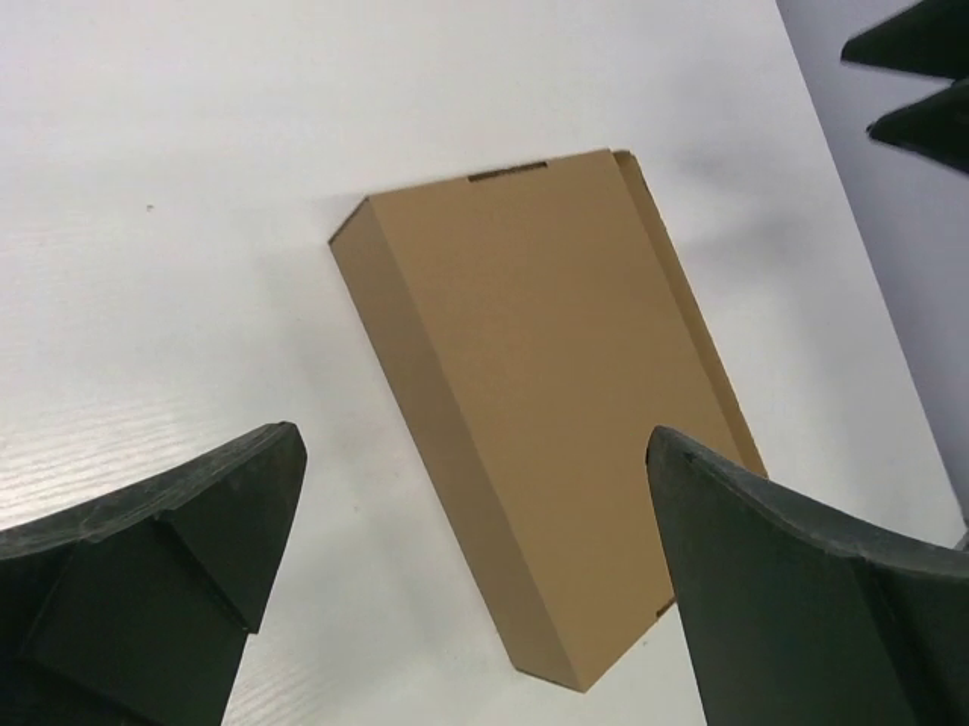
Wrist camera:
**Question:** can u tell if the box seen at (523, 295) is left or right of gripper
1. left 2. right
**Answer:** 2. right

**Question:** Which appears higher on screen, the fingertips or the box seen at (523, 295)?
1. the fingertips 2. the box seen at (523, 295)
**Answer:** 2. the box seen at (523, 295)

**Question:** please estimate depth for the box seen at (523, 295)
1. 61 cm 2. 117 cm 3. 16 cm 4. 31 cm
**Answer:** 4. 31 cm

